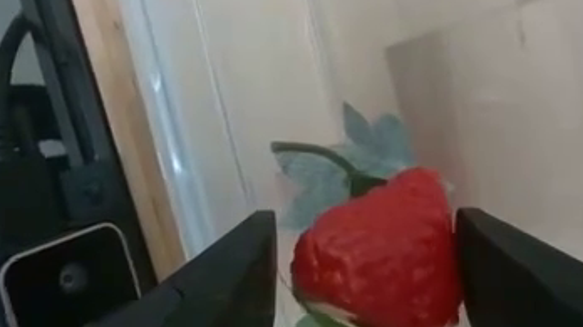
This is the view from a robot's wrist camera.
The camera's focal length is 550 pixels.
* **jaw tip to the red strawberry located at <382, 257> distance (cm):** 1
